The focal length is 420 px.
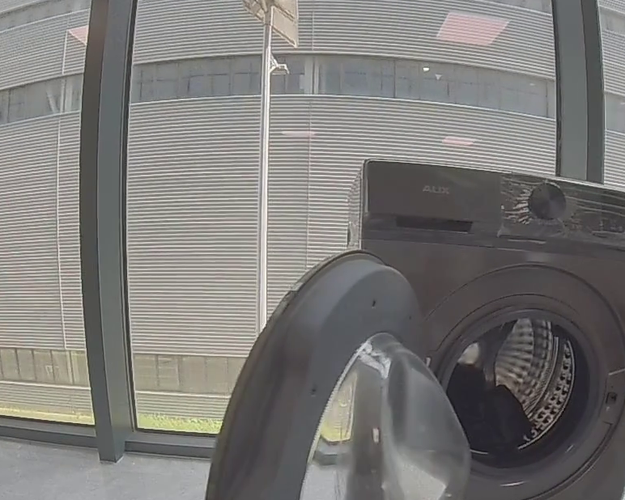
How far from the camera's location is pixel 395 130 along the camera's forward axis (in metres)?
1.277

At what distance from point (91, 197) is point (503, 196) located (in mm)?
1064

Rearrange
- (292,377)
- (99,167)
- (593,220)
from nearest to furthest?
(292,377) < (593,220) < (99,167)

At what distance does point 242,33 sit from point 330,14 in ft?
0.907

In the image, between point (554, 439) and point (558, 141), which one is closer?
point (554, 439)

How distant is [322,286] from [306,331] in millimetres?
50

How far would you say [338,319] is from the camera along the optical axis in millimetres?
337

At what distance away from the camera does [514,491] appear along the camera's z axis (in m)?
0.636

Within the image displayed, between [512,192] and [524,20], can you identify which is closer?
[512,192]

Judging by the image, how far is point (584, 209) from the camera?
62.2cm

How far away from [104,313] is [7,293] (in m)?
0.492

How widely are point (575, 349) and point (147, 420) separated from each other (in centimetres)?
128.7

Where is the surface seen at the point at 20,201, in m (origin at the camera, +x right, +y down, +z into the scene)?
(-0.997, -0.211, 1.295)

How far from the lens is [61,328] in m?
1.299

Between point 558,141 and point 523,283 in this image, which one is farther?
point 558,141

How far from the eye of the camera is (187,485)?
106.2 cm

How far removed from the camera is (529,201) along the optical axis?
62.4cm

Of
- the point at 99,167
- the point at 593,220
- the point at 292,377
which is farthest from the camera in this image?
the point at 99,167

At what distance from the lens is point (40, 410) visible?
1.314 metres

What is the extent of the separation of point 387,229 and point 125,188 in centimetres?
98.8

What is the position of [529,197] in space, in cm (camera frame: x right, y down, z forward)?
(33.5, -9.3, 62.6)

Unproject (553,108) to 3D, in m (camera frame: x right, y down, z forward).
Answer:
(0.769, -0.486, 1.267)

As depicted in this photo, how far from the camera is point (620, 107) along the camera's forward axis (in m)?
1.203
